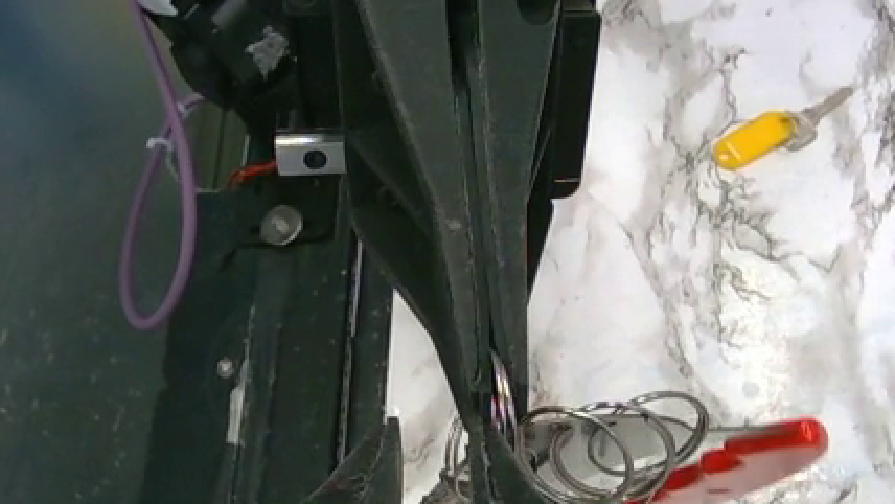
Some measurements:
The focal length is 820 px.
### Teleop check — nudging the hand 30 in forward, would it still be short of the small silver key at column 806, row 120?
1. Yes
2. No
2

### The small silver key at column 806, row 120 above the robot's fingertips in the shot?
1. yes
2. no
1

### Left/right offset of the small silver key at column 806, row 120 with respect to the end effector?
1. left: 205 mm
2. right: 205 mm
2

